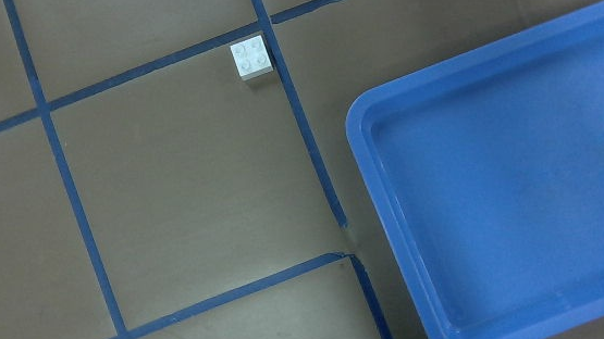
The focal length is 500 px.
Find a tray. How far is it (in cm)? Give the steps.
Pixel: (502, 154)
Opposite edges: (491, 44), (596, 317)
Apparent size = √((596 - 491)² + (317 - 44)²) = 292 px
Physical size ≈ 25.1 cm
Depth = focal length · physical size / apparent size = 500 · 25.1 / 292 = 43.0 cm
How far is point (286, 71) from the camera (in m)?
0.484
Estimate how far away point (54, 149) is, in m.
0.494
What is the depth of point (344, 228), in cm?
47.8
